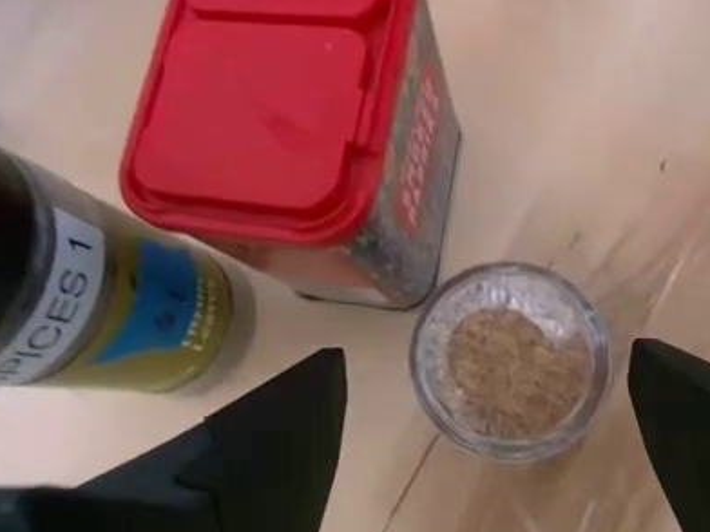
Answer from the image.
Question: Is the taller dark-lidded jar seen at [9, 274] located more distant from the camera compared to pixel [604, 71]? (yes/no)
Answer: No

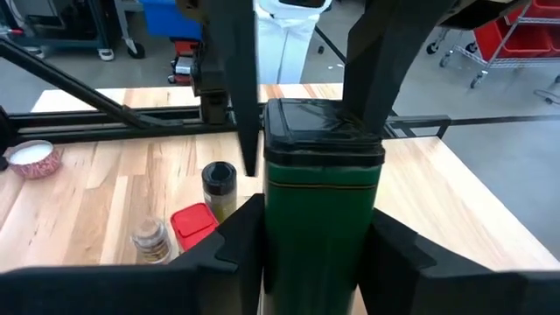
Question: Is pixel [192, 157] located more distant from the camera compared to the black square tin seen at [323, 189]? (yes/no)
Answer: Yes

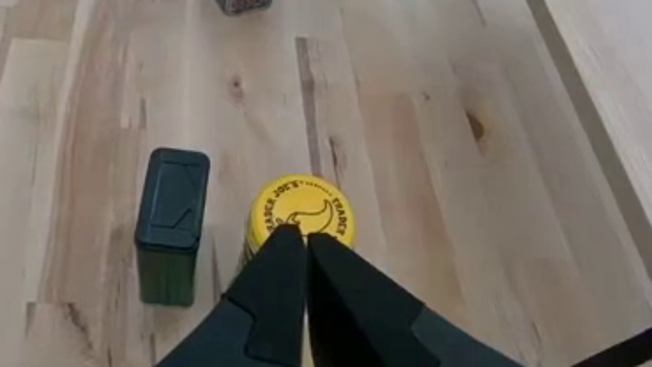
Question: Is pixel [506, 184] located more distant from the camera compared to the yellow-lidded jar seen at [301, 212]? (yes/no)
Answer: Yes

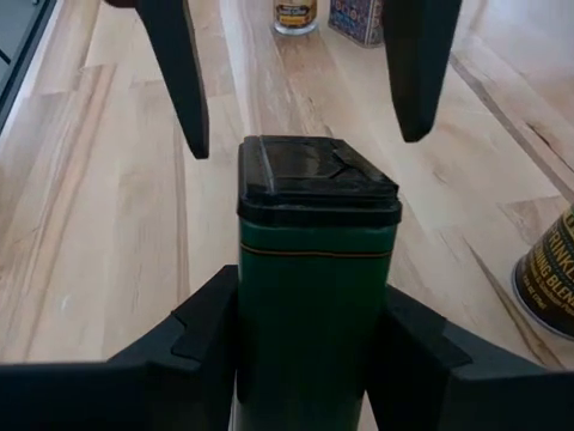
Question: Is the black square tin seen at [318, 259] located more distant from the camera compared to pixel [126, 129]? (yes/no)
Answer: No

